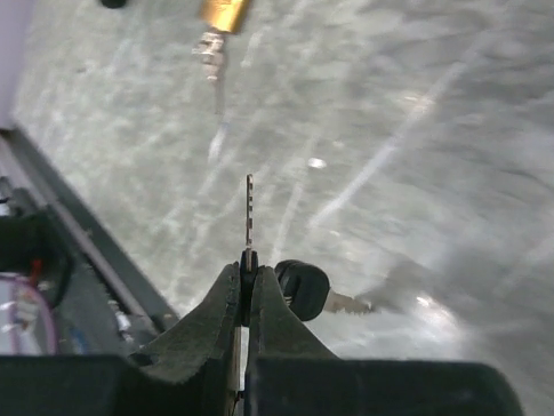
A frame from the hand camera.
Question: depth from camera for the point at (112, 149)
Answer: 15.8 in, roughly.

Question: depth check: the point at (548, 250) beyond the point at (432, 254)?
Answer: No

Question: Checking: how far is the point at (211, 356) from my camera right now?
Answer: Roughly 3.0 in.

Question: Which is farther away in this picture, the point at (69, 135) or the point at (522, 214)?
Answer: The point at (69, 135), I'd say.

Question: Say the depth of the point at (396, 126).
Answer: I'd say 8.0 in.

